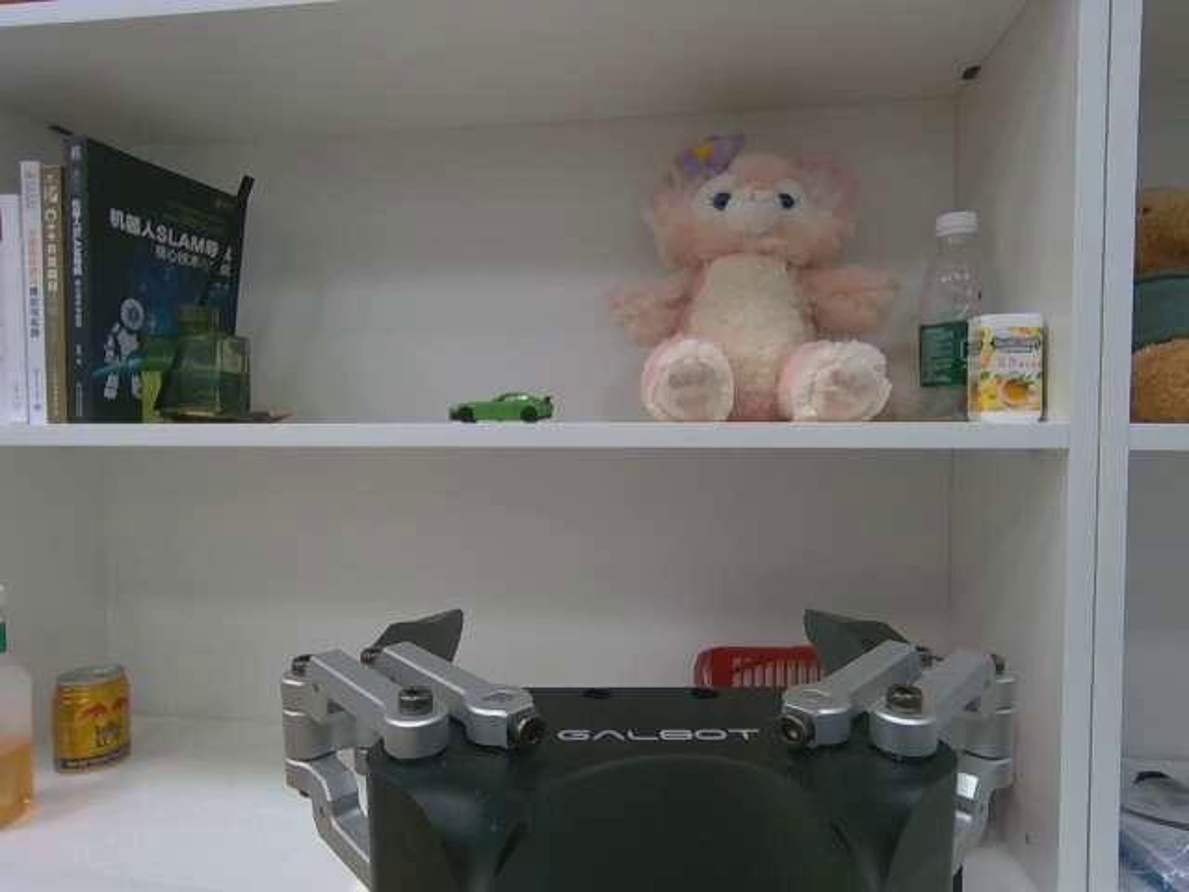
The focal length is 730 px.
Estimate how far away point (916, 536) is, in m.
0.743
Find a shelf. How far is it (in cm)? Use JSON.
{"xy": [558, 435], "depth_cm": 54.4}
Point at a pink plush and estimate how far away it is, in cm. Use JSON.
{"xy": [753, 279], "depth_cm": 62.7}
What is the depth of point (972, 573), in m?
0.677
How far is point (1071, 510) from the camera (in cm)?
49.8
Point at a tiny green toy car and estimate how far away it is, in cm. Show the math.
Location: (502, 407)
Edges: (452, 407), (554, 407)
Span in pixels = 554 - 452 = 102 px
Actual span ≈ 8.0 cm
Depth = focal length · actual span / span in pixels = 730 · 8.0 / 102 = 57.3 cm
